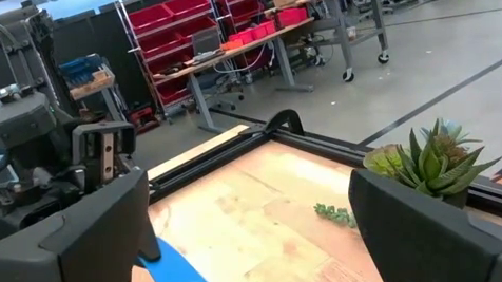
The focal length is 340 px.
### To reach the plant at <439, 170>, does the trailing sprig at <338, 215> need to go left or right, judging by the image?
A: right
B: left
A

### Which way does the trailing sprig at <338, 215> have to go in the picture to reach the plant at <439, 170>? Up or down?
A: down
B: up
B

